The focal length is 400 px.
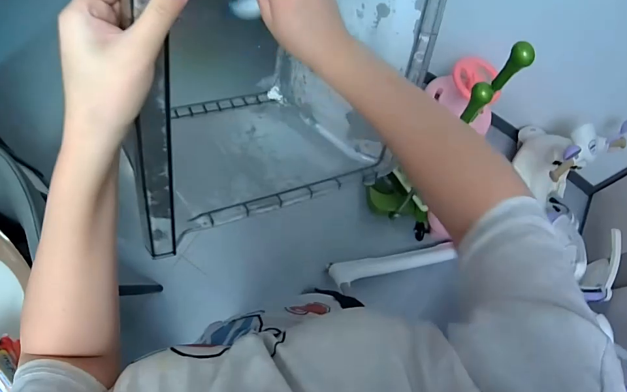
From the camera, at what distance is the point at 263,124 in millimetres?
532

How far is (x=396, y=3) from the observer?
38.8cm

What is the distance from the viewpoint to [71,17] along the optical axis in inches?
7.31

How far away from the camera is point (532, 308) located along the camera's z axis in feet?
0.75

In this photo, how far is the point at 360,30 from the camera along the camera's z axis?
43.2cm

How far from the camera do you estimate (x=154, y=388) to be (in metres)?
0.24

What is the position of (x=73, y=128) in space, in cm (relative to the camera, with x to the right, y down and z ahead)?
(-14.8, -3.9, 21.5)

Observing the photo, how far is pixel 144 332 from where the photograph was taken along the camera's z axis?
1465 mm

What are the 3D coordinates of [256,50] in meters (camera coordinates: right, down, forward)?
(-0.082, -0.215, 0.564)

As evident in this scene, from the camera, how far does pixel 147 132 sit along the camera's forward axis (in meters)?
0.27

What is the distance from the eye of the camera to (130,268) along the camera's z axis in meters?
1.31
